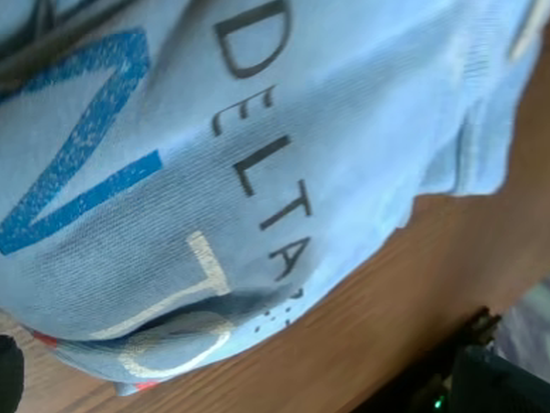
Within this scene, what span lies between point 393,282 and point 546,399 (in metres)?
0.234

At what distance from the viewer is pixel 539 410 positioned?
0.073 metres

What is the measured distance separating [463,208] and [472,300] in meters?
0.172

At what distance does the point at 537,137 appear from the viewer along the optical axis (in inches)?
13.71

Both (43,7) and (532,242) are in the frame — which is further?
(532,242)

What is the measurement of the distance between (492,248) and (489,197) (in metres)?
0.089

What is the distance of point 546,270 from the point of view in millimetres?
629

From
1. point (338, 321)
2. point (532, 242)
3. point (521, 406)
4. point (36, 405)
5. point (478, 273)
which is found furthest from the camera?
point (532, 242)

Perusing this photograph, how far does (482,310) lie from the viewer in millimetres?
502

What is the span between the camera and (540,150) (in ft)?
1.207

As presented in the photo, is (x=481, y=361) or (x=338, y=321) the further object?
(x=338, y=321)

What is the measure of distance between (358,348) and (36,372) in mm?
228

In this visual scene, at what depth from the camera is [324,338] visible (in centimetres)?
27.6

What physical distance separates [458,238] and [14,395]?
31.5cm

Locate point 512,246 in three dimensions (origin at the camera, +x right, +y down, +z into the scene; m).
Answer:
(0.225, 0.038, 0.453)

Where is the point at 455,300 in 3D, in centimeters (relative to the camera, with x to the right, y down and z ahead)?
(15.8, 8.3, 41.8)

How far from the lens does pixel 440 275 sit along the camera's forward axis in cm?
35.8

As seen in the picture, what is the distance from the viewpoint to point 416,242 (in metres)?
0.296

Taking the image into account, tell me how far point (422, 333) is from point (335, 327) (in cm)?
15.3

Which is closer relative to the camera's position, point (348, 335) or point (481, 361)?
point (481, 361)

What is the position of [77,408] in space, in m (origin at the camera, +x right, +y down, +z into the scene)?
(-0.073, 0.074, 0.164)

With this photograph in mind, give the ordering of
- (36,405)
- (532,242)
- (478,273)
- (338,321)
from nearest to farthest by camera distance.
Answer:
(36,405), (338,321), (478,273), (532,242)

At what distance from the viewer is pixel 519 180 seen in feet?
1.211
